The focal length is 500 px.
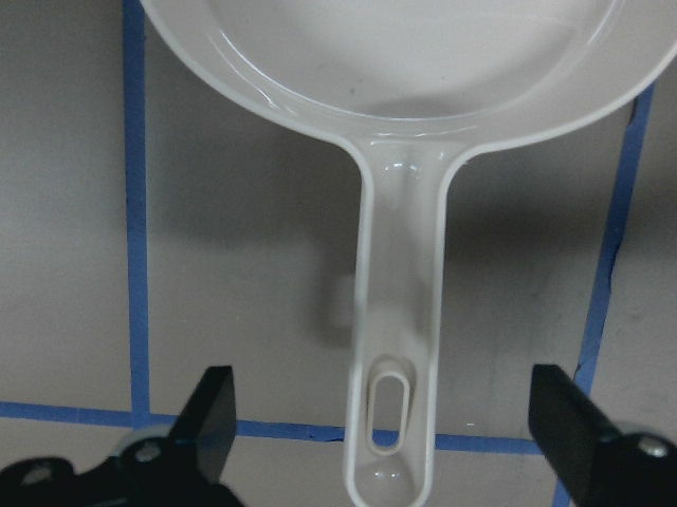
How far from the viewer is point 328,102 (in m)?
0.229

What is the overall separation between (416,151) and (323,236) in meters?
0.078

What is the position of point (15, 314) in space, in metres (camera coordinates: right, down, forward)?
(-0.173, 0.032, 0.257)

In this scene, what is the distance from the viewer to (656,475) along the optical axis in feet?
0.290

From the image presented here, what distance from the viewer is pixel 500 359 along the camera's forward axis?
0.262m

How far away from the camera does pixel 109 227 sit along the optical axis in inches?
9.71

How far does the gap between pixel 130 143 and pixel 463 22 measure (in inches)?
6.51

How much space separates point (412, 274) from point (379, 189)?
33mm

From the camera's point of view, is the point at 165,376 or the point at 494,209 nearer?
the point at 494,209

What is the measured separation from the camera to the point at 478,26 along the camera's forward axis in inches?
8.76

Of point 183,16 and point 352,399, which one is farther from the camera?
point 183,16

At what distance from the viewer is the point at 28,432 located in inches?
10.73

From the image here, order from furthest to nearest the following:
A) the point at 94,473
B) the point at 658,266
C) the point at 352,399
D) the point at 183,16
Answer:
the point at 658,266 → the point at 183,16 → the point at 352,399 → the point at 94,473

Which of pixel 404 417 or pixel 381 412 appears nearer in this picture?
pixel 404 417

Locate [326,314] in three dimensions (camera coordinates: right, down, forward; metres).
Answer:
(-0.011, 0.032, 0.256)

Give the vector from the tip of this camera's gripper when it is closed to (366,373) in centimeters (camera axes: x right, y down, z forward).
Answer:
(-0.4, 0.5, 2.0)

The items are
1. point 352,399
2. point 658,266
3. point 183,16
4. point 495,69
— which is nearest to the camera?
point 352,399

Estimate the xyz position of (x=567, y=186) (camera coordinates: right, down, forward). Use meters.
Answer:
(0.108, -0.032, 0.241)

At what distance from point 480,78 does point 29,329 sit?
10.25 inches

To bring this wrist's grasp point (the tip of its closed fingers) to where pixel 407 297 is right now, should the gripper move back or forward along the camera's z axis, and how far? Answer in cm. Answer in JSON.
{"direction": "forward", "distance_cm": 2.0}

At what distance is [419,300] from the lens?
0.179m

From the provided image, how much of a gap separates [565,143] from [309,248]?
0.440 feet

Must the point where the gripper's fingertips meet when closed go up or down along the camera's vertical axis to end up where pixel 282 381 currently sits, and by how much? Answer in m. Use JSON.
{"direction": "down", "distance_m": 0.031}

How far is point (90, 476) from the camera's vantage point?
0.097 meters

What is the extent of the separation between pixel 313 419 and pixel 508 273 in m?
0.130

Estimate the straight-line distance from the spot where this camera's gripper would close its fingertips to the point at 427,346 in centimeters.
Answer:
2.7

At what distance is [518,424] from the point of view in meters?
0.270
